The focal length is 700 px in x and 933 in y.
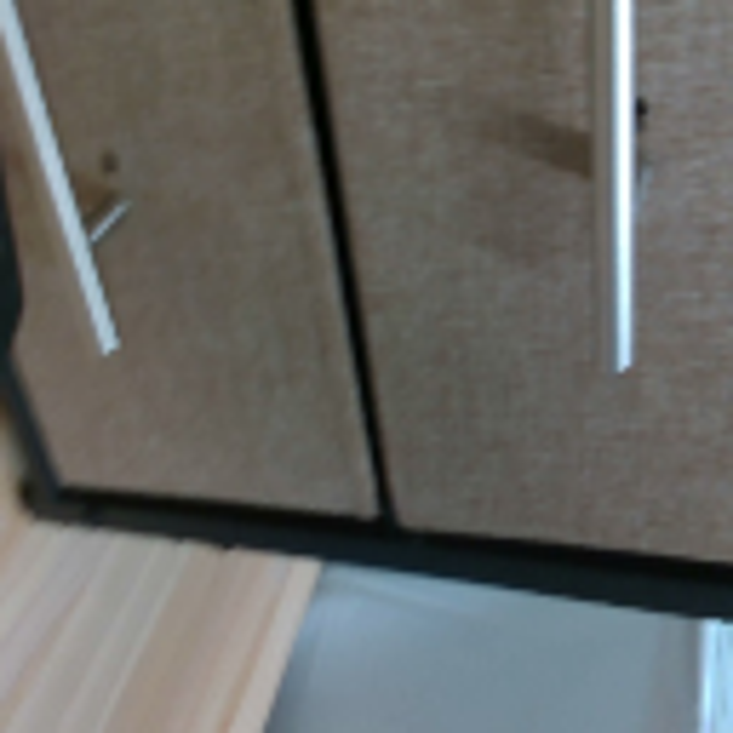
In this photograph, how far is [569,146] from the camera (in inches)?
9.29

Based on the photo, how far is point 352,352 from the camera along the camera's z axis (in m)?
0.31

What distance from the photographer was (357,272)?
0.29m

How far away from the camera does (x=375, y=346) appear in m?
0.30

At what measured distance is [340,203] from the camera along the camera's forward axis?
27.7 cm

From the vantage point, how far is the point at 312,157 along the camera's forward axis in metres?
0.27

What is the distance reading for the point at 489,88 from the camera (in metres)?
0.24

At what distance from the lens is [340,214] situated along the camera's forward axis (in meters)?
0.28
